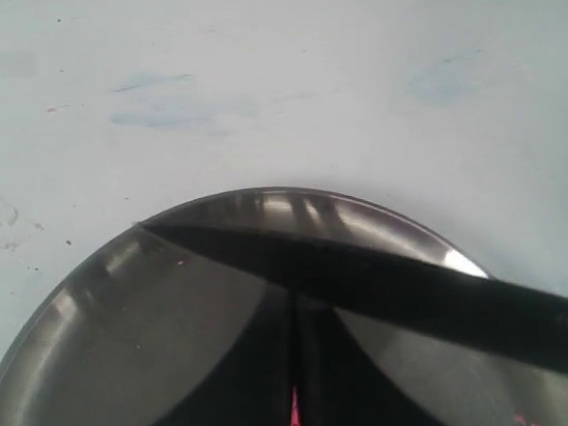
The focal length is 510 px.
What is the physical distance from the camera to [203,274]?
26.8 centimetres

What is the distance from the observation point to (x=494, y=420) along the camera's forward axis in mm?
244

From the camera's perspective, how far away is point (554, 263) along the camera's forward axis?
0.308 metres

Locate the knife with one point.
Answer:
[393, 286]

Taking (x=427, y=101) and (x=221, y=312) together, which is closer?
(x=221, y=312)

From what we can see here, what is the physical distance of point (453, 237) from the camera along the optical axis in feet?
1.016

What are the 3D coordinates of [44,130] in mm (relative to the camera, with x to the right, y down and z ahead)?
(-148, -51, 315)

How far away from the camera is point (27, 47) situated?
14.20 inches

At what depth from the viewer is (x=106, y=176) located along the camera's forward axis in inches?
11.78

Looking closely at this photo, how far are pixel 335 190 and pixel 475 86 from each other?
18.0cm

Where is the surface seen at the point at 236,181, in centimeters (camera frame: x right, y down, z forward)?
(-2.9, -1.9, 31.1)

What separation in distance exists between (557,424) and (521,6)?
0.429 meters

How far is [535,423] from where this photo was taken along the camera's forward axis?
0.242 metres

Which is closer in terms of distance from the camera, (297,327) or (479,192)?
(297,327)

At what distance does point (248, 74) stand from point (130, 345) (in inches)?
8.72

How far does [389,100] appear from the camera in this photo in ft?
1.266

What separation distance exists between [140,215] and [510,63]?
0.347 m

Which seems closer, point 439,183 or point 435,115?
point 439,183
